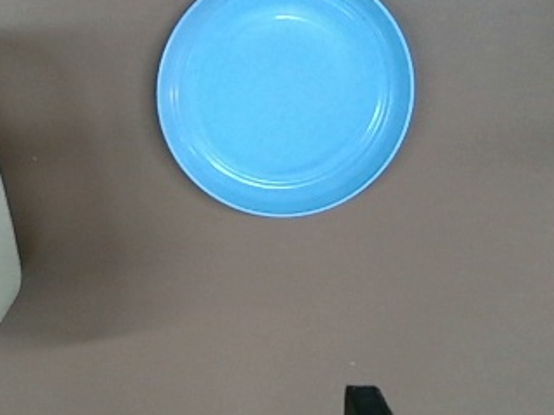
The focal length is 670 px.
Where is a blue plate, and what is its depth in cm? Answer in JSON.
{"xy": [284, 83], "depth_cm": 53.6}
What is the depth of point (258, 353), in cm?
60.2
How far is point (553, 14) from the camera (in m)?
0.526
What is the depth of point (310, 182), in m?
0.552
